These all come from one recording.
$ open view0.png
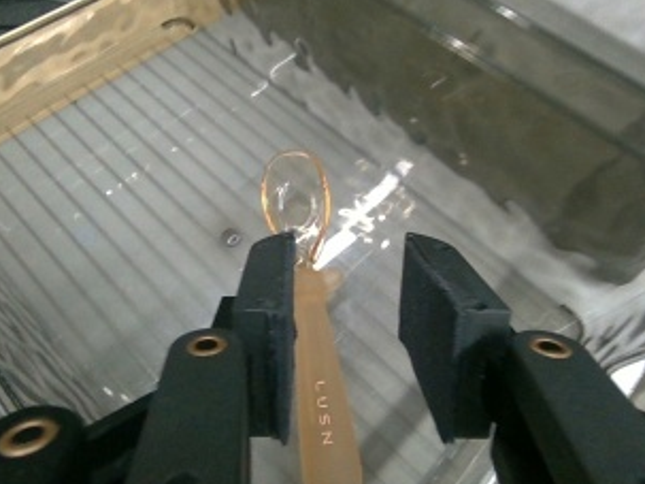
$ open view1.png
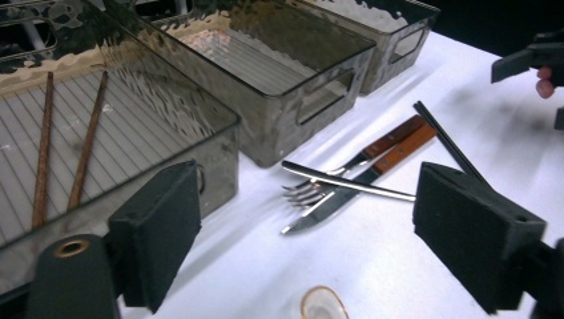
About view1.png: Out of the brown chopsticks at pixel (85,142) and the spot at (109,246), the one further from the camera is the brown chopsticks at pixel (85,142).
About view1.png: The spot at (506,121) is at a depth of 13.6 in.
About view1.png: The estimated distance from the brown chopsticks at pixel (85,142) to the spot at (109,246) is 9.1 in.
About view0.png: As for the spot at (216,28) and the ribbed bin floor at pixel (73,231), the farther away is the spot at (216,28).
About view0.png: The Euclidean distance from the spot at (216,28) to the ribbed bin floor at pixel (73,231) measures 5.3 in.
